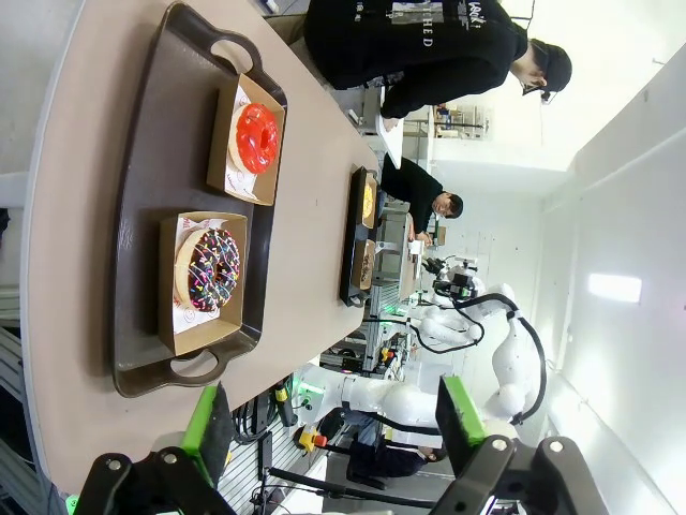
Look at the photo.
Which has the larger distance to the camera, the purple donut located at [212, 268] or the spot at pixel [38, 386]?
The purple donut located at [212, 268].
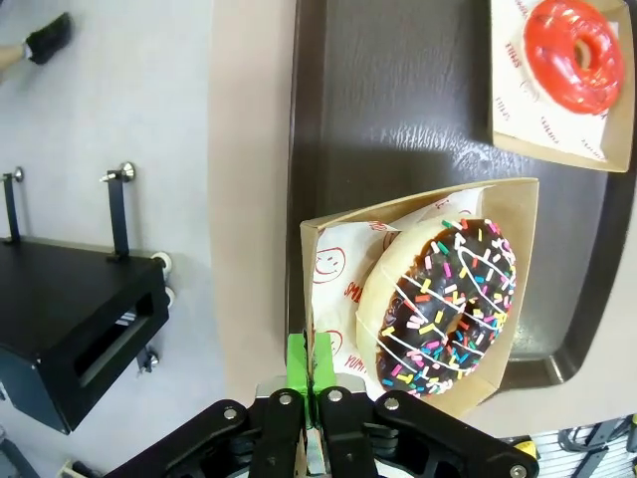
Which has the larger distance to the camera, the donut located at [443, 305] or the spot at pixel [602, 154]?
The spot at pixel [602, 154].
